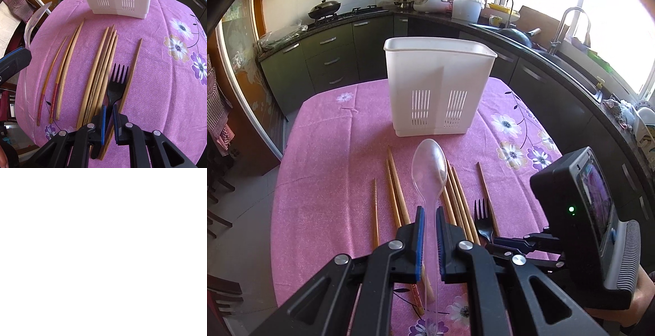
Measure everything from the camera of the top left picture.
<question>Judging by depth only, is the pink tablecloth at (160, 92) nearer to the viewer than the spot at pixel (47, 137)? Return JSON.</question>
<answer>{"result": true}</answer>
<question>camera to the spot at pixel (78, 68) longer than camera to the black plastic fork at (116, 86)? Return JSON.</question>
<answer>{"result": true}</answer>
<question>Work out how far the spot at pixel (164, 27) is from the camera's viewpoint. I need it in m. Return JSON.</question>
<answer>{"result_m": 0.136}</answer>
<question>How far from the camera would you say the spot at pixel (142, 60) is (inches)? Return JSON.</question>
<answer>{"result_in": 5.4}</answer>
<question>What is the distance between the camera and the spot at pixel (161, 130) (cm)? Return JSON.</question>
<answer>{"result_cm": 10.9}</answer>
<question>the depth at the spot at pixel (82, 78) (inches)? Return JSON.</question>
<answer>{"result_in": 6.1}</answer>
